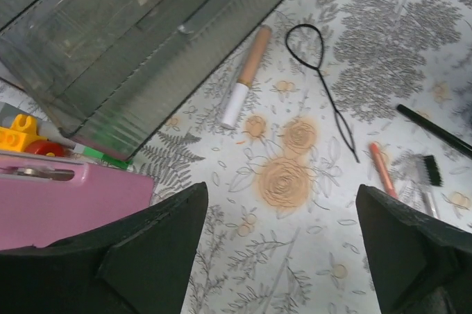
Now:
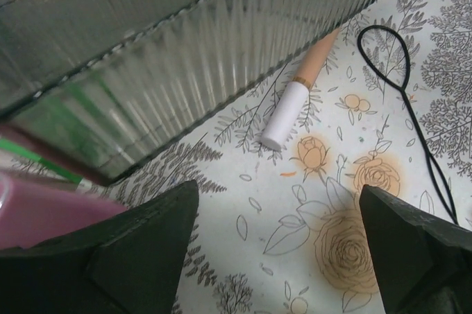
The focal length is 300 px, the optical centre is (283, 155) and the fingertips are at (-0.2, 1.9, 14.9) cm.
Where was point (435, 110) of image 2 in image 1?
[343, 78]
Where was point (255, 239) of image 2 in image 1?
[223, 184]
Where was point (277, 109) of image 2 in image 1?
[229, 103]
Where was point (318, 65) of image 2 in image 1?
[253, 67]
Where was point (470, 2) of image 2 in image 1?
out of view
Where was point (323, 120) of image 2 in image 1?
[262, 103]
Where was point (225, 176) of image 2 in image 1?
[204, 150]
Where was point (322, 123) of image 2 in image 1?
[261, 105]
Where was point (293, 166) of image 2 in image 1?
[244, 137]
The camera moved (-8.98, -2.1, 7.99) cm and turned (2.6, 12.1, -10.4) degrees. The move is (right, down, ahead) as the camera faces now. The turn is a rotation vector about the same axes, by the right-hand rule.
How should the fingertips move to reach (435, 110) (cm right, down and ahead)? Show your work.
Match in image 1: (343, 78)
Lens distortion: small
With the camera's turn undone = (343, 78) rotated by (-2.6, -12.1, 10.4) degrees = (290, 100)
Shift in x = 290 − 435 = -145 px
Pixels from centre = 290 − 283 = 7 px
Depth = (focal length × move right − pixels from centre × move ahead) ÷ shift = (300 × (-8.98) − 7 × 7.99) ÷ (-145) = (-2694 − 55.93) ÷ (-145) = -2749.93 ÷ (-145) = 19.0 cm
Right of the camera = (x − centre x) × depth ÷ focal length = (435 − 283) × 19.0 ÷ 300 = 9.6 cm
Down from the camera = (y − centre y) × depth ÷ focal length = (110 − 155) × 19.0 ÷ 300 = -2.9 cm
Offset = (right, down, depth) − fingertips = (9.6, -2.9, 19.0) − (-0.2, 1.9, 14.9) = (9.8, -4.8, 4.1) cm
Between the fingers? no
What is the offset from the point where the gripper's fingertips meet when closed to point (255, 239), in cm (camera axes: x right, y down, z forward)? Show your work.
Match in image 1: (223, 184)
Lens distortion: small
With the camera's turn undone = (223, 184) rotated by (-2.6, -12.1, 10.4) degrees = (147, 182)
Shift in x = 147 − 255 = -108 px
Pixels from centre = 147 − 283 = -136 px
Depth = (focal length × move right − pixels from centre × move ahead) ÷ shift = (300 × (-8.98) − (-136) × 7.99) ÷ (-108) = (-2694 − (-1086.64)) ÷ (-108) = -1607.36 ÷ (-108) = 14.9 cm
Right of the camera = (x − centre x) × depth ÷ focal length = (255 − 283) × 14.9 ÷ 300 = -1.4 cm
Down from the camera = (y − centre y) × depth ÷ focal length = (239 − 155) × 14.9 ÷ 300 = 4.2 cm
Offset = (right, down, depth) − fingertips = (-1.4, 4.2, 14.9) − (-0.2, 1.9, 14.9) = (-1.2, 2.3, 0.0) cm
Between the fingers? maybe
